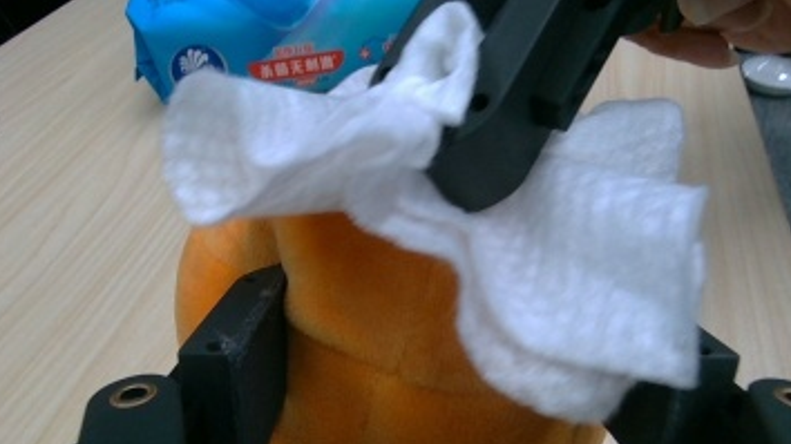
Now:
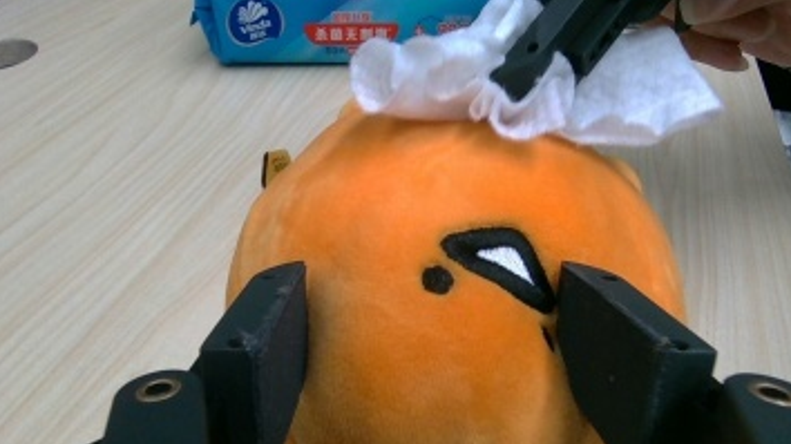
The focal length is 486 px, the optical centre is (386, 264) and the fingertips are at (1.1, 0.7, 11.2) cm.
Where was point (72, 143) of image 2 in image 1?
[32, 219]
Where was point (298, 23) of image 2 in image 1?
[241, 64]
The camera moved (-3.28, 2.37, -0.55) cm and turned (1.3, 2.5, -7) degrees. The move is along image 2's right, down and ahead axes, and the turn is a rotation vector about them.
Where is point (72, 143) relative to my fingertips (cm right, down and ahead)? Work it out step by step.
Same point in image 1: (32, 219)
Lens distortion: small
With the camera's turn undone = (32, 219) rotated by (-1.3, -2.5, 7) degrees = (7, 183)
Parallax in x = 7 - 72 = -65 px
Pixels from centre = 7 - 386 = -379 px
Depth = (focal length * move right - pixels from centre * move ahead) / parallax = (486 * (-3.28) - (-379) * (-0.55)) / (-65) = (-1594.08 - 208.45) / (-65) = -1802.53 / (-65) = 27.7 cm
Right of the camera: about -18.1 cm
Down from the camera: about -7.0 cm
From the fingertips = (right, down, depth) - fingertips = (-18.1, -7.0, 27.7) - (1.1, 0.7, 11.2) = (-19.2, -7.7, 16.5) cm
Would closing now pinch that exact spot? no
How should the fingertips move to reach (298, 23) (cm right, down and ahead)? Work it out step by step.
Same point in image 1: (241, 64)
Lens distortion: small
With the camera's turn undone = (241, 64) rotated by (-1.3, -2.5, 7) degrees = (244, 57)
Parallax in x = 244 - 298 = -54 px
Pixels from centre = 244 - 386 = -142 px
Depth = (focal length * move right - pixels from centre * move ahead) / parallax = (486 * (-3.28) - (-142) * (-0.55)) / (-54) = (-1594.08 - 78.1) / (-54) = -1672.18 / (-54) = 31.0 cm
Right of the camera: about -5.7 cm
Down from the camera: about -15.6 cm
From the fingertips = (right, down, depth) - fingertips = (-5.7, -15.6, 31.0) - (1.1, 0.7, 11.2) = (-6.8, -16.3, 19.8) cm
Would closing now pinch that exact spot? no
